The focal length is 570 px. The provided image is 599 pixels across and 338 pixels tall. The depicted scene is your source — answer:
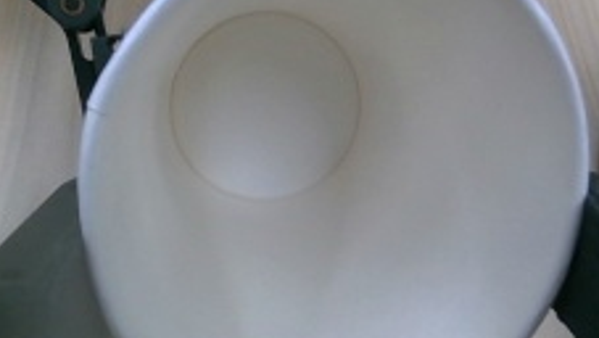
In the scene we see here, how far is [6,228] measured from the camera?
0.677 ft

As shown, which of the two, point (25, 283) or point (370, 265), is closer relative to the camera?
point (25, 283)

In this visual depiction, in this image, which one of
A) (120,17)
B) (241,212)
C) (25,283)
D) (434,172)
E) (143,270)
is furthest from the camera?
(120,17)

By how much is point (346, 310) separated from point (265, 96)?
54 millimetres

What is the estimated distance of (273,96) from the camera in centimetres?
13.1

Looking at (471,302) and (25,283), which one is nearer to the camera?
(25,283)

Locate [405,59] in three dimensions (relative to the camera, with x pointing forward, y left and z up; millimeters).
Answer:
(102, -19, 19)

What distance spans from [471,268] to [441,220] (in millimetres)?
10

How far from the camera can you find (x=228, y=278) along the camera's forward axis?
0.101m

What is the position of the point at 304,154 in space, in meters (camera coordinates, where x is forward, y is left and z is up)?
(0.140, -0.001, 0.004)

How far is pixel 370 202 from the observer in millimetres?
122

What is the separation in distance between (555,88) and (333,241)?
0.180ft

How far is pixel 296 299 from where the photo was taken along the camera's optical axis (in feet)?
0.331

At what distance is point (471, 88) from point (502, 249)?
26 millimetres

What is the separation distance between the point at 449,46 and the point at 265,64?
47 mm

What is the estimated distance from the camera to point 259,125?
0.443 feet

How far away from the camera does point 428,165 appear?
107 millimetres

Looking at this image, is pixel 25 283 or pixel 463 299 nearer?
pixel 25 283

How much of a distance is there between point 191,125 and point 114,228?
0.057 metres

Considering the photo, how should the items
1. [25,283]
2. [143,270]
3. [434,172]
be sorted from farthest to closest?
[434,172] → [143,270] → [25,283]

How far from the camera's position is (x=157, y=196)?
0.099 metres

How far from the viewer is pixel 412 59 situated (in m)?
0.100

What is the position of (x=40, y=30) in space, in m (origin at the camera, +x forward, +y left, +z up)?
(0.245, 0.113, 0.060)
